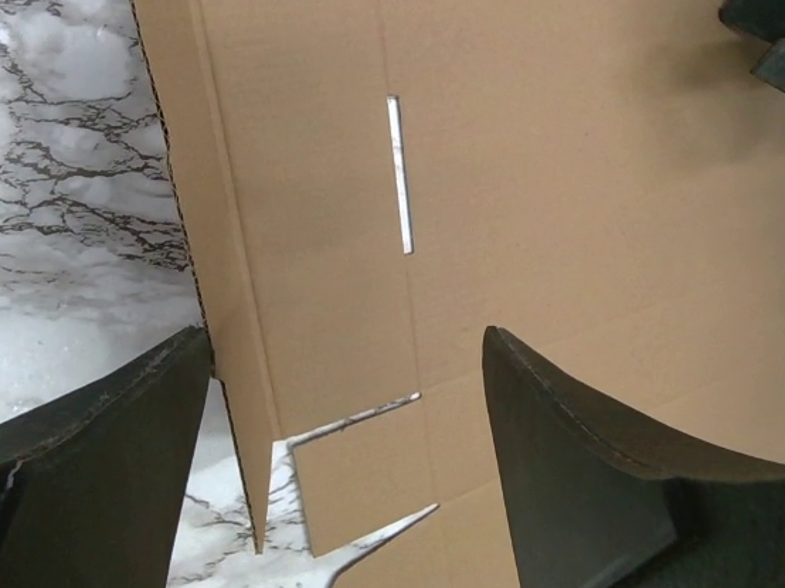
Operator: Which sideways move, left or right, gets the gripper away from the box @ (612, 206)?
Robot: Left
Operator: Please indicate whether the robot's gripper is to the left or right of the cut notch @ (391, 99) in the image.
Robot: Left
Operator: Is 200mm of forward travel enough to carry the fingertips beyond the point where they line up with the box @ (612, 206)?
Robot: Yes
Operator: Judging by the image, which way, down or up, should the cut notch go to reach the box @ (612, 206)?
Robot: Down
